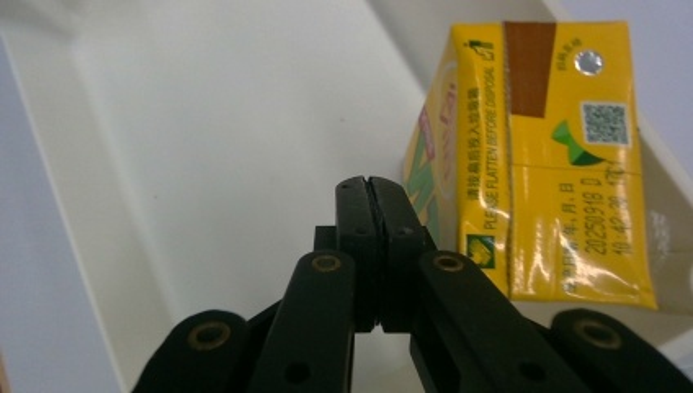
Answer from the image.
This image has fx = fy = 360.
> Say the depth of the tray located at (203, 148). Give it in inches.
It's about 7.6 inches away.
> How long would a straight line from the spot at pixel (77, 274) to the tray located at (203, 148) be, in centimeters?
Around 9.2 centimeters.
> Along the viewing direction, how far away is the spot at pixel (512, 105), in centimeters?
About 7.9 centimeters.
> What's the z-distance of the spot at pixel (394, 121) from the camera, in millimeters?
189 millimeters.
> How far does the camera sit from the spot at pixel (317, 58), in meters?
It's roughly 0.199 meters from the lens.
